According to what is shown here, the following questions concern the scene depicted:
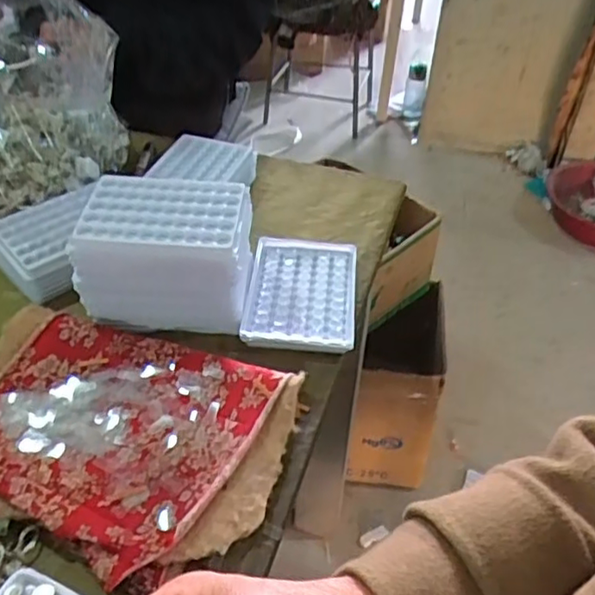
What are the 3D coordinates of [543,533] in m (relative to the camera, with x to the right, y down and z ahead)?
(0.106, 0.101, 0.265)

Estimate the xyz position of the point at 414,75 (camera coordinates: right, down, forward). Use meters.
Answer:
(0.406, -0.772, 2.144)

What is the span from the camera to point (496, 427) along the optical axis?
1313mm

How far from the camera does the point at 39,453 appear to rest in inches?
16.31

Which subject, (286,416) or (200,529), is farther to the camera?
(286,416)

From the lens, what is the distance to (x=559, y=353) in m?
1.507

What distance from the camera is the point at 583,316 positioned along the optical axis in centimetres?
156.5

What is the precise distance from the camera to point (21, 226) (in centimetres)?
56.5

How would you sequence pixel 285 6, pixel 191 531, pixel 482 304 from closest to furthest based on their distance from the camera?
1. pixel 191 531
2. pixel 482 304
3. pixel 285 6

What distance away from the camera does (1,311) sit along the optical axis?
53.8 centimetres

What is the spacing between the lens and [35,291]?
539mm

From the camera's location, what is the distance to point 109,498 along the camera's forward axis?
0.394 m

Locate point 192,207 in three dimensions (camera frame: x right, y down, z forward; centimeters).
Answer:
(-8.2, -7.0, 48.1)

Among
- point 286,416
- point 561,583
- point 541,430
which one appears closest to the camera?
point 561,583

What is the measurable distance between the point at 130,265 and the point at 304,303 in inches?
5.95

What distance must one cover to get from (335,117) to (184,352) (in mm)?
2006

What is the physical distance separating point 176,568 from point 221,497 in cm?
5.0

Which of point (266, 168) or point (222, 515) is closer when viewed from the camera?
point (222, 515)

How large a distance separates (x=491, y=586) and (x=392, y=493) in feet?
3.151

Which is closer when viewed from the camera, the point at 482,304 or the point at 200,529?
the point at 200,529

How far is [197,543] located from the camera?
373 mm

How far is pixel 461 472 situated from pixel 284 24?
139.9cm

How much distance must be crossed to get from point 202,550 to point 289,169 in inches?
17.67
